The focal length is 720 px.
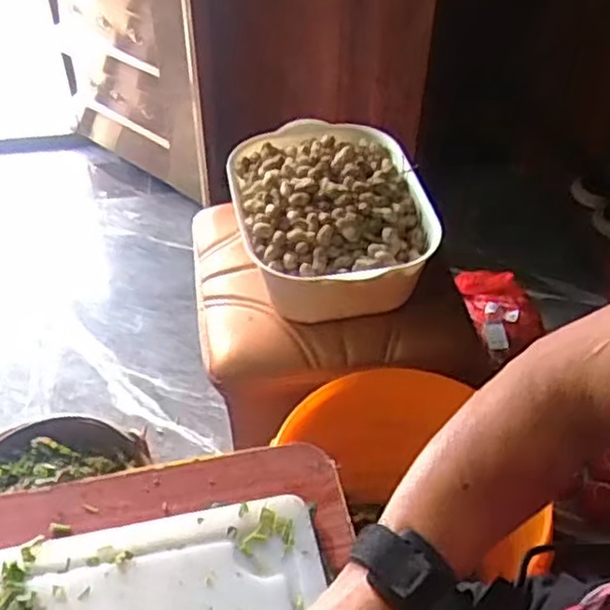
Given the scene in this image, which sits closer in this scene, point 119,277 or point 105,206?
point 119,277

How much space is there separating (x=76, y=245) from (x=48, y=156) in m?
0.493

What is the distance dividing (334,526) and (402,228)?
1.557 ft

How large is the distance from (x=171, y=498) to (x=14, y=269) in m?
1.290

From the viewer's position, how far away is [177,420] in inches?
50.86

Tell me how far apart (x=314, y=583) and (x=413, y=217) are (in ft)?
1.823

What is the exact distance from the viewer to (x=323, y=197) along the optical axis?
940 mm

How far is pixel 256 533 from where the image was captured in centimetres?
54.5

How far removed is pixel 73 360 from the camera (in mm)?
1382

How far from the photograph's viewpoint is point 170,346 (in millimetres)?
1436

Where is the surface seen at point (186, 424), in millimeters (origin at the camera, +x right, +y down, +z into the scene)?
(-211, 212, 1273)

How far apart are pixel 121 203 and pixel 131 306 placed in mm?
495

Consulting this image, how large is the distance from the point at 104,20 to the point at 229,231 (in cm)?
96.8

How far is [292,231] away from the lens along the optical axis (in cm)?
88.1

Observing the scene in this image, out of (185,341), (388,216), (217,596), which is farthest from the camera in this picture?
(185,341)

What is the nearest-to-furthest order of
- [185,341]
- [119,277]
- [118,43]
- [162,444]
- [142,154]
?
[162,444] → [185,341] → [119,277] → [118,43] → [142,154]

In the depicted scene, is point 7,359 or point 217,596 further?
point 7,359

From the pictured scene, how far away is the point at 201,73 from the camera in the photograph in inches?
69.26

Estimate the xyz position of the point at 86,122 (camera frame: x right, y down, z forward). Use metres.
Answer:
(-0.656, -0.547, 2.146)

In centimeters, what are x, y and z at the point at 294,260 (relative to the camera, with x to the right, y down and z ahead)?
(-1.3, -5.3, 86.0)

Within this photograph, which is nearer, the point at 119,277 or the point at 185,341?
the point at 185,341

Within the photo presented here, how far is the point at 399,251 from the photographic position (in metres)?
0.914

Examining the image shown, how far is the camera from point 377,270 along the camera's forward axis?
0.848 metres
